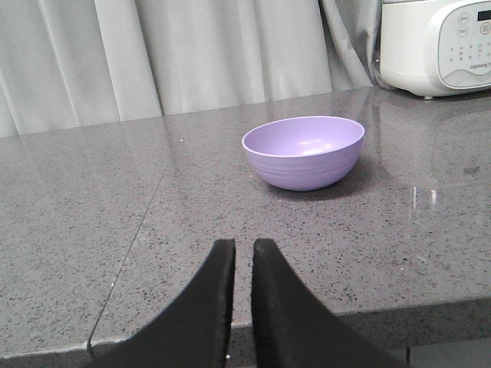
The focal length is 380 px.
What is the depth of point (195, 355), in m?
0.062
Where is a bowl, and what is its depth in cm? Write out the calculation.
Position in the image: (295, 166)
Opposite edges: (245, 153), (360, 153)
Apparent size = 360 - 245 = 115 px
True size ~ 11.7 cm
Distance = focal length * true size / apparent size = 380 * 11.7 / 115 = 38.7 cm
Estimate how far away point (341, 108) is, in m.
0.704
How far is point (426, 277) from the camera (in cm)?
27.5
